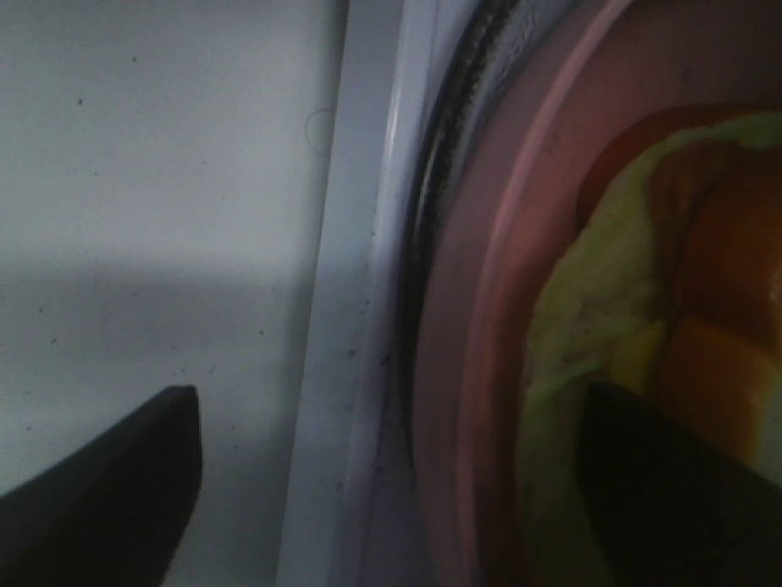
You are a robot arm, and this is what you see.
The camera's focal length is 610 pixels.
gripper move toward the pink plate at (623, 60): right 1.9 inches, up 2.6 inches and forward 1.2 inches
